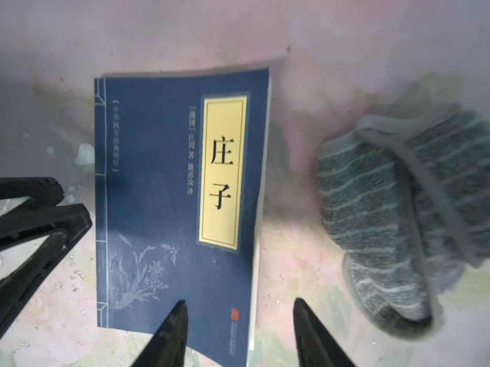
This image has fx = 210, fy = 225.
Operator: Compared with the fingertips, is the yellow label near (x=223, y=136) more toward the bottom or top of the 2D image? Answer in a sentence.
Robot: The yellow label near (x=223, y=136) is nearer the top of the 2D image than the fingertips.
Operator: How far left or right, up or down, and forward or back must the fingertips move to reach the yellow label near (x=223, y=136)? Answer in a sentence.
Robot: Head 0.011 m left, 0.055 m up and 0.072 m forward.
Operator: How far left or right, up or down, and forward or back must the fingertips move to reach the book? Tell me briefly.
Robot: Estimate: 0.041 m left, 0.057 m up and 0.083 m forward.
